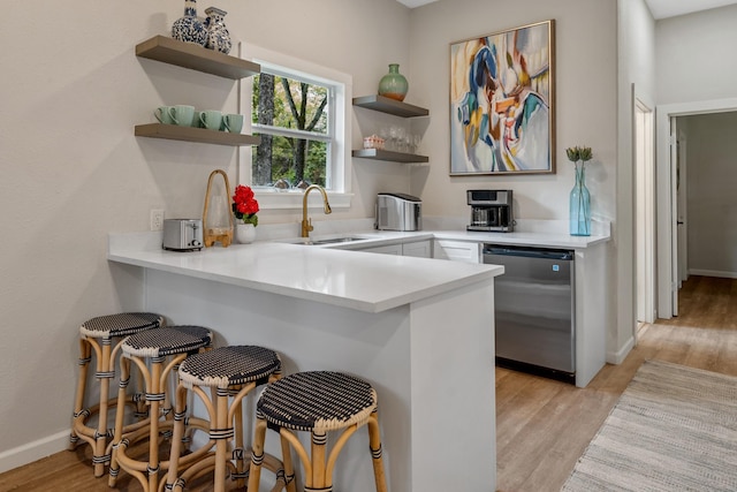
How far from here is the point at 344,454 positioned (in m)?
1.52

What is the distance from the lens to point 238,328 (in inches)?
74.1

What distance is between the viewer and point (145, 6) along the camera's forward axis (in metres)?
2.36

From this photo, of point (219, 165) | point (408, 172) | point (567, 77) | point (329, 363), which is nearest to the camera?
point (329, 363)

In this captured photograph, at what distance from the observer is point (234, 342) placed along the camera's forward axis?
6.24 ft

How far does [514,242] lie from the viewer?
2998mm

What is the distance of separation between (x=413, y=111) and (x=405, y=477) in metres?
3.16

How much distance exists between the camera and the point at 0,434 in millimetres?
1974

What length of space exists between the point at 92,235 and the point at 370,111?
2.33 meters

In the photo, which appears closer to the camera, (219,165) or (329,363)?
(329,363)

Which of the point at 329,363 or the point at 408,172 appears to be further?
the point at 408,172

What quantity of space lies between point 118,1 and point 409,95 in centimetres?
255

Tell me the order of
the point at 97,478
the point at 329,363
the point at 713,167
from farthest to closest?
the point at 713,167
the point at 97,478
the point at 329,363

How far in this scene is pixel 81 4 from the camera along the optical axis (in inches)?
84.0

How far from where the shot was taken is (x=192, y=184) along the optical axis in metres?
2.61

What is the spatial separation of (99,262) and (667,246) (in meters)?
4.50

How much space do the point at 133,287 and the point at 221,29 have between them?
1.42 meters

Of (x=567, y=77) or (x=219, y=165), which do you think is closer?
(x=219, y=165)

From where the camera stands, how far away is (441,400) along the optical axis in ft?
4.82

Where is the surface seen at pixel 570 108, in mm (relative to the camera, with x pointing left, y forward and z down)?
(-1452, 3363, -985)

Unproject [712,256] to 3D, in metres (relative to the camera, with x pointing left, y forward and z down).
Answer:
(-4.89, 6.65, 0.15)

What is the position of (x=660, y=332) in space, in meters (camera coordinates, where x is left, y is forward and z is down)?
(-2.48, 3.98, 0.73)

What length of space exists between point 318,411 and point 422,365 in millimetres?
338
